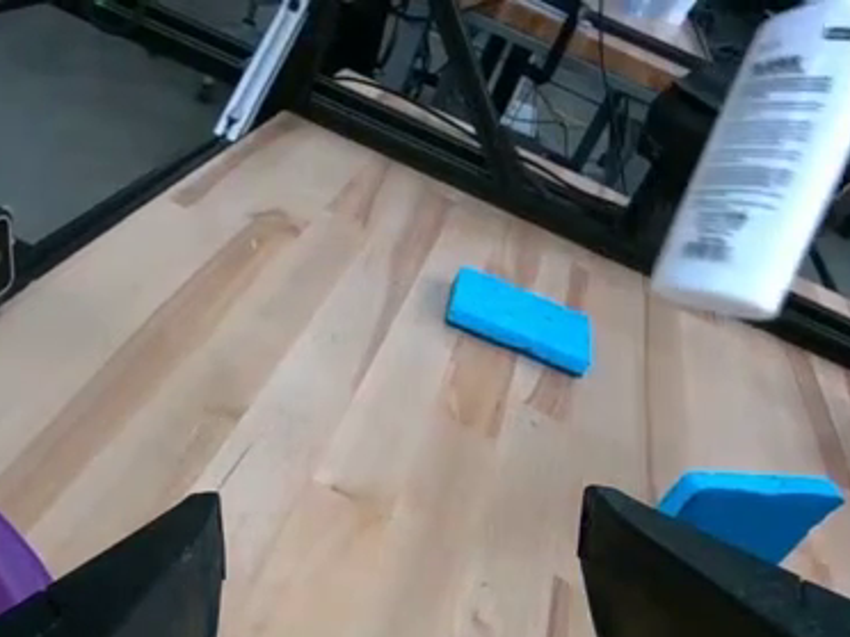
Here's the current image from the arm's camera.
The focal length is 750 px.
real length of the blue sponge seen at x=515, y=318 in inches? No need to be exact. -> Approximately 4 inches.
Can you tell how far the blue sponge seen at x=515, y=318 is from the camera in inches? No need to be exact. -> Approximately 20 inches.
